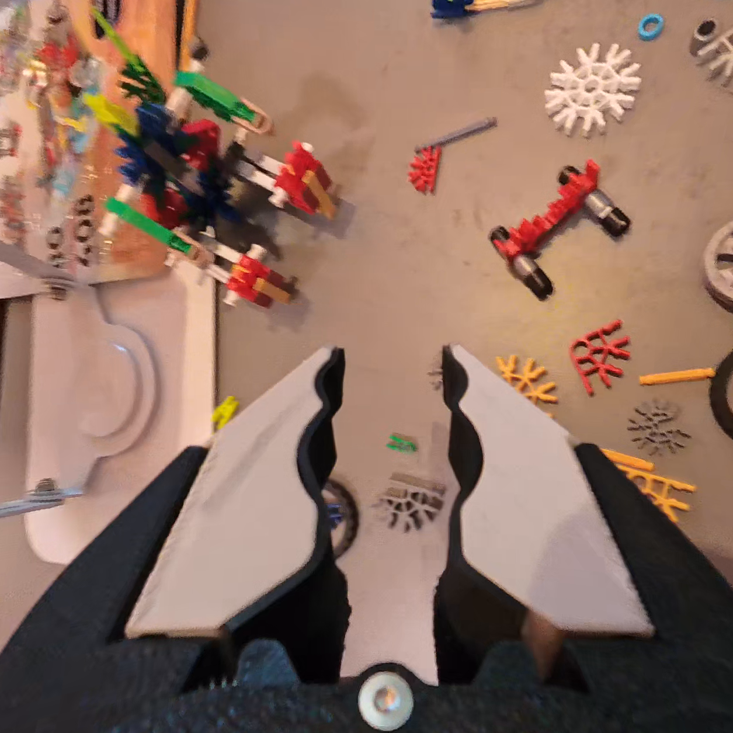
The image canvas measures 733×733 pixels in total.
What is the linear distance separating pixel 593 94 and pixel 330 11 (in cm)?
16.3

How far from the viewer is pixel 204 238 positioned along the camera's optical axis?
0.26 m

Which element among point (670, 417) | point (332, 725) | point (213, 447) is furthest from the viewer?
point (670, 417)

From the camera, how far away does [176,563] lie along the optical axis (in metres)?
0.07

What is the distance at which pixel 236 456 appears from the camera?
0.09m

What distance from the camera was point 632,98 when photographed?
0.20m

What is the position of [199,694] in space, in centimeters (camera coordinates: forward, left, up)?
(5.0, 1.8, -3.6)

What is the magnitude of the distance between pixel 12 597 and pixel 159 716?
1.302ft

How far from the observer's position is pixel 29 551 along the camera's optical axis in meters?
0.34

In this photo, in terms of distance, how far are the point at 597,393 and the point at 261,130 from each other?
0.18 meters

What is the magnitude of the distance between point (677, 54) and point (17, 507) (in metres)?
0.40

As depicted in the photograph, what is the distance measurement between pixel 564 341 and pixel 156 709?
0.638ft

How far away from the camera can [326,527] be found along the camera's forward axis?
75mm

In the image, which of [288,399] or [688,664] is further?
[288,399]

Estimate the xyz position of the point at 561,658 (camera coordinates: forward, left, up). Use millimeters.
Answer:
(58, -26, -39)

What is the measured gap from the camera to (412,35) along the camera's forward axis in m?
0.26

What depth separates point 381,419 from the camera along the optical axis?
23.7cm

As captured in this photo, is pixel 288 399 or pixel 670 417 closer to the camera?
pixel 288 399

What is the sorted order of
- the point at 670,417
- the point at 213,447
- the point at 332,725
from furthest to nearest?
the point at 670,417 > the point at 213,447 > the point at 332,725

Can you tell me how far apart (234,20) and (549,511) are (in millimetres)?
358

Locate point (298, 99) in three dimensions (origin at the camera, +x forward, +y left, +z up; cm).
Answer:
(28.8, 3.8, 15.2)

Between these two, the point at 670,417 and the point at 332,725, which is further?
the point at 670,417

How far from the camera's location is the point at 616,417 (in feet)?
0.62
